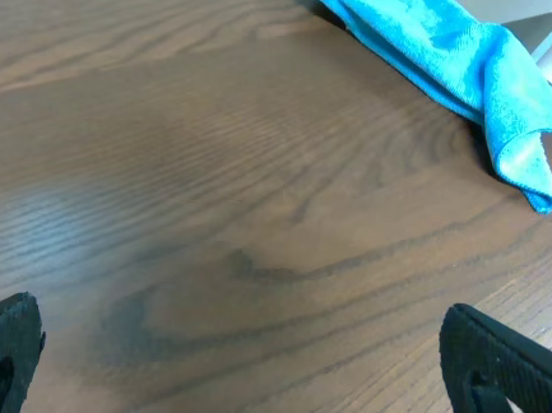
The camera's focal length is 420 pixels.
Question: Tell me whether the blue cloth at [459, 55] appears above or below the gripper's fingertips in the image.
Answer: In the image, the blue cloth at [459, 55] is above the gripper's fingertips.

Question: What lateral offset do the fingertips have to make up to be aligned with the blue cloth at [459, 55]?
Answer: About 19.6 cm to the right, I think.

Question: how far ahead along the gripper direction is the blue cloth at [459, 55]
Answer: 31.2 cm from the fingertips.

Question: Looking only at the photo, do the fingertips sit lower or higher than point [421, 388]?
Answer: In the photo, the fingertips appear higher than point [421, 388].

